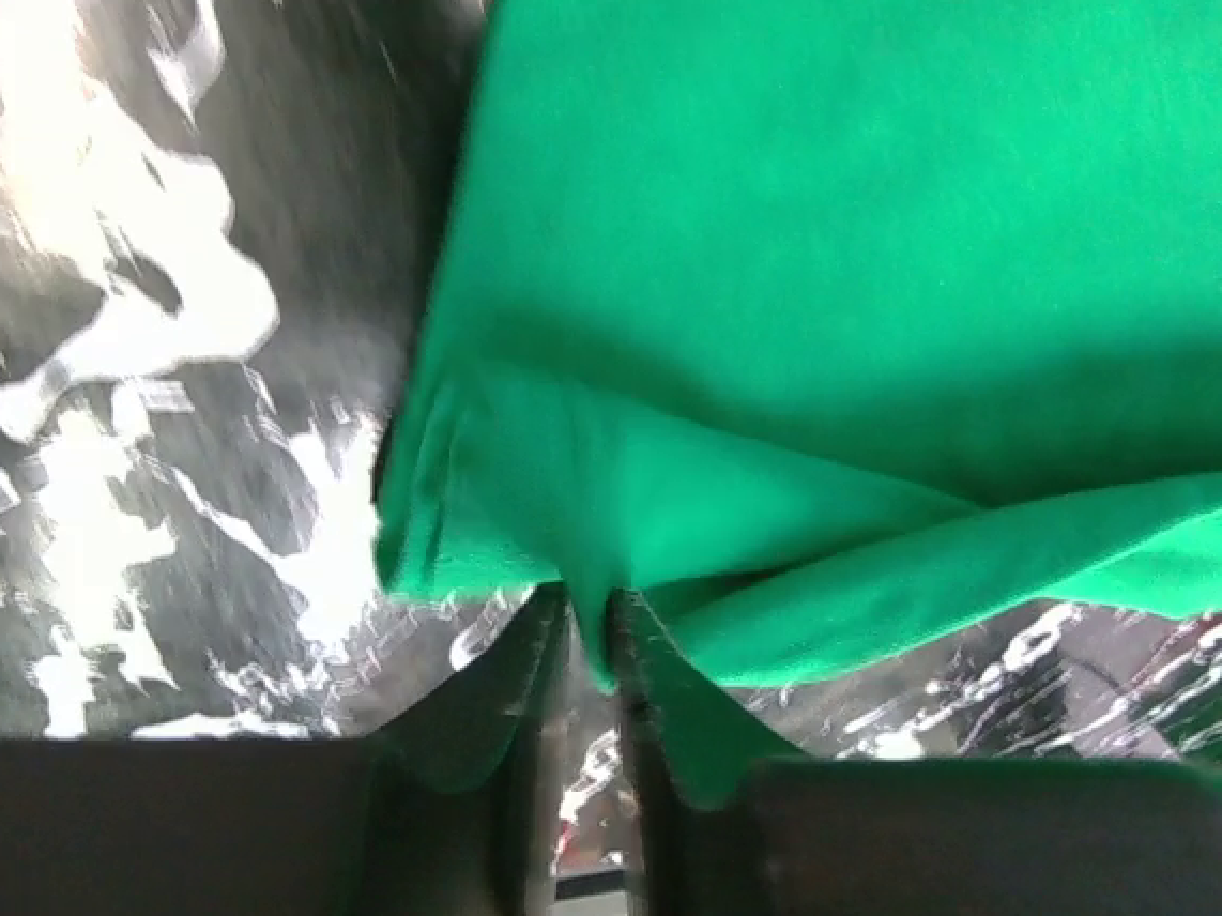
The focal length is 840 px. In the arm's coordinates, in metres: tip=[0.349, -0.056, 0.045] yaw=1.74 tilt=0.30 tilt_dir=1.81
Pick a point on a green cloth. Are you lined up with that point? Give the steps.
Green cloth: pixel (857, 322)
Spot straight below the gripper: (589, 599)
Gap right in the image ≈ 0.059 m
Gap up in the image ≈ 0.030 m
Image right, in the arm's axes = (cos(yaw), sin(yaw)) = (cos(1.74), sin(1.74)) = (-0.168, 0.986)
Image up, in the arm's axes = (-sin(yaw), cos(yaw)) = (-0.986, -0.168)
Move = gap right × image right + gap up × image up = 0.059 × (-0.168, 0.986) + 0.030 × (-0.986, -0.168) = (-0.039, 0.053) m
Target = tip + move = (0.349, -0.056) + (-0.039, 0.053) = (0.310, -0.003) m
Distance to move = √((-0.039)² + 0.053²) = 0.066 m
Lined up (within 0.02 m)? 0.066 ≥ 0.02, so no
